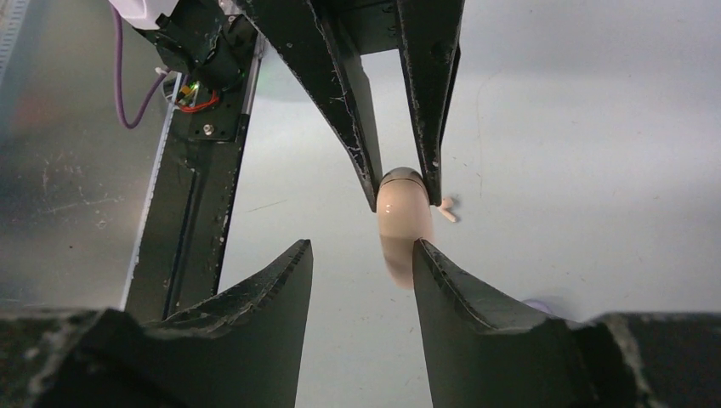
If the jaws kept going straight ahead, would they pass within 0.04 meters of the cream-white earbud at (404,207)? Yes.
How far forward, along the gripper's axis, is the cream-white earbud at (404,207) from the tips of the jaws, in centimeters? 1.2 centimeters.
